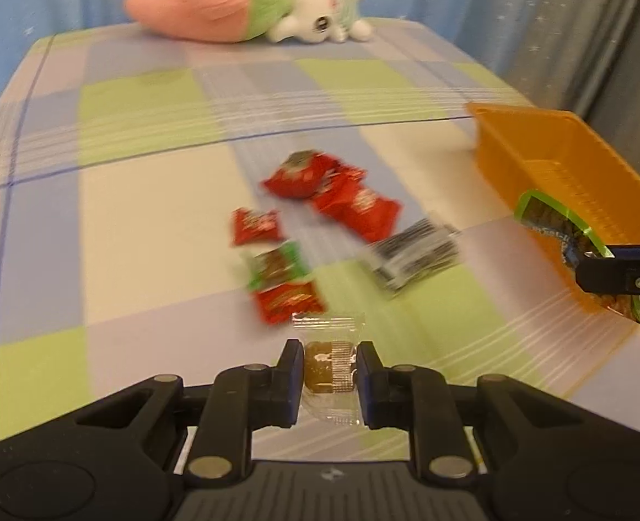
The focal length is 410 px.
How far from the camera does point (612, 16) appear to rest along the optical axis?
3.166 ft

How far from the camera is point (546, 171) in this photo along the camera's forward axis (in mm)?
464

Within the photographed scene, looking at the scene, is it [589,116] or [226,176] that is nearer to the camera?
[226,176]

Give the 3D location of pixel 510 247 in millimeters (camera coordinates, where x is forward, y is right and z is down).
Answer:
(358, 179, -12)

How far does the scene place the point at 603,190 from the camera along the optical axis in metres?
0.427

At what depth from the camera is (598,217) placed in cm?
42.2

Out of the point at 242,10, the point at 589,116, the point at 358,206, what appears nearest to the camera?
the point at 358,206

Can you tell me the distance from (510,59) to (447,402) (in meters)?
1.449

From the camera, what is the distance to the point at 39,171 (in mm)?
324

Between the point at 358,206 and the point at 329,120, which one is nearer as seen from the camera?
the point at 358,206

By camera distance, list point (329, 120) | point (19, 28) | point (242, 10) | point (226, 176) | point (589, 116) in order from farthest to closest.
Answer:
1. point (589, 116)
2. point (19, 28)
3. point (242, 10)
4. point (329, 120)
5. point (226, 176)

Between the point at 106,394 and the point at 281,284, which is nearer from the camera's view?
the point at 106,394

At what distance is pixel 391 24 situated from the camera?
0.743 m

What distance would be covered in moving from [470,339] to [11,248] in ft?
1.207

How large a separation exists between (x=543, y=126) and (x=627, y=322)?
263 mm

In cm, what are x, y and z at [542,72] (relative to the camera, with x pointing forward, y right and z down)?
(119.9, 78.6, -66.6)

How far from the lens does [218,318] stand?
0.873 ft

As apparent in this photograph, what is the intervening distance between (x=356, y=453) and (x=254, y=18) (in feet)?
1.781

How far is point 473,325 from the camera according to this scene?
0.965 ft

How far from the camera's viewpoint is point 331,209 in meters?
0.323

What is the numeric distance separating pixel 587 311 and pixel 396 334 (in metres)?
0.196

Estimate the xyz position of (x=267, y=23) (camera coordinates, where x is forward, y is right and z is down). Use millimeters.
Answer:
(525, -78, -343)

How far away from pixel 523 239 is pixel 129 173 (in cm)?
37.8
